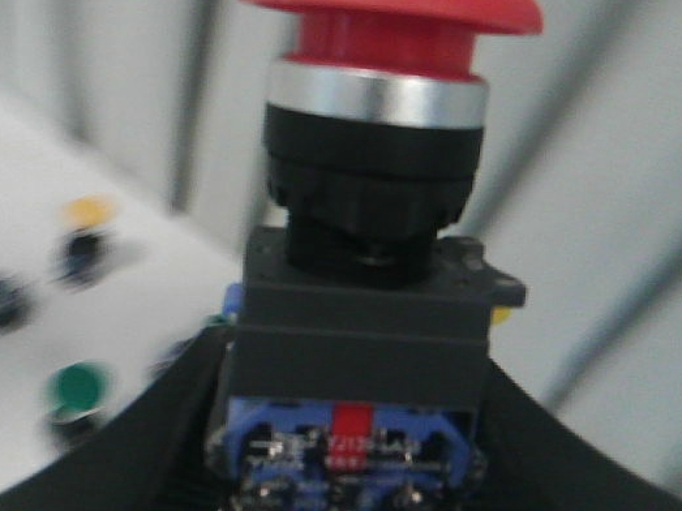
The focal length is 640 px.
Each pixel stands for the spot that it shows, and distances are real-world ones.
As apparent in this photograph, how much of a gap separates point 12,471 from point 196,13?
0.40m

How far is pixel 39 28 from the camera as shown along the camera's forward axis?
0.69m

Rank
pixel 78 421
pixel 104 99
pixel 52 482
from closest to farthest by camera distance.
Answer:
pixel 52 482 → pixel 78 421 → pixel 104 99

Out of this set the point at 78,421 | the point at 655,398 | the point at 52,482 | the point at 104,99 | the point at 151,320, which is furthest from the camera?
the point at 104,99

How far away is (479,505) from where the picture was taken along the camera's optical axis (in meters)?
0.09

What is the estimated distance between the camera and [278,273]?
87mm

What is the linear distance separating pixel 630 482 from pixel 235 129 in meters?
0.55

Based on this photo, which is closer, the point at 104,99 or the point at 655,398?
the point at 655,398

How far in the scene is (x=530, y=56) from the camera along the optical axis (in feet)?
1.37

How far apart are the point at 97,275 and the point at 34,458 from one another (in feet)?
0.62

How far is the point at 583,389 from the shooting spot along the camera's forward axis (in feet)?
1.74

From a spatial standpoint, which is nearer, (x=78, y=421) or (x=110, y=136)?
(x=78, y=421)

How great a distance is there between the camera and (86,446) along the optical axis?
7.6cm

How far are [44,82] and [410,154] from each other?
2.533ft

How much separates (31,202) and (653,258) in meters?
0.57

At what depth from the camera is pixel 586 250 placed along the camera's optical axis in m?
0.45

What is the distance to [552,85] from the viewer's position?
433mm

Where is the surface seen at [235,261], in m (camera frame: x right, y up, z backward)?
(-0.111, -0.006, -0.675)

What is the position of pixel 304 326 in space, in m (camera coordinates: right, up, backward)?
(-0.005, -0.009, -0.085)

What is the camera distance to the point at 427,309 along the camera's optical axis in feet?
0.28

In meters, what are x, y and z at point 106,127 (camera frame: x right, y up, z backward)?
(-0.265, 0.145, -0.716)

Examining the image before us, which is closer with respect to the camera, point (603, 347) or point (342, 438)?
point (342, 438)
